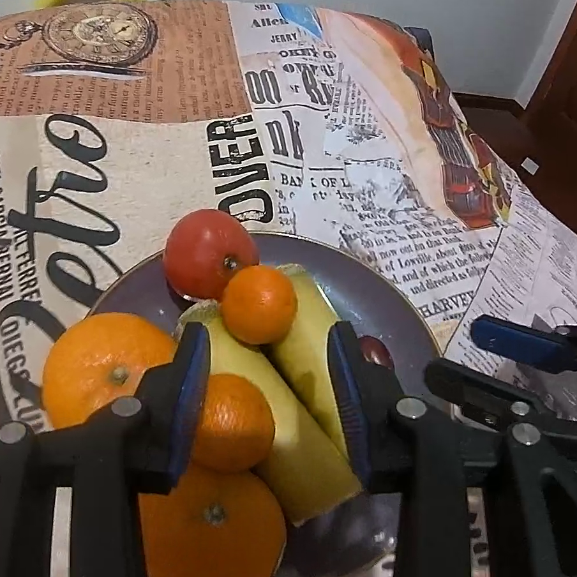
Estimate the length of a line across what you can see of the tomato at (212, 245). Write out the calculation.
Real span ≈ 4.5 cm
Edges: (170, 283), (239, 223)
Span in pixels = √((239 - 170)² + (283 - 223)²) = 91 px
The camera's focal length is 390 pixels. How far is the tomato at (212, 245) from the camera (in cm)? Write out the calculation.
Distance = focal length × real span / span in pixels = 390 × 4.5 / 91 = 19.3 cm
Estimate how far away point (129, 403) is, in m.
0.071
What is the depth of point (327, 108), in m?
0.361
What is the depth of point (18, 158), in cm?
26.0
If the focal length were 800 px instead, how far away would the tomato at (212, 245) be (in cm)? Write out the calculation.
Distance = focal length × real span / span in pixels = 800 × 4.5 / 91 = 39.6 cm
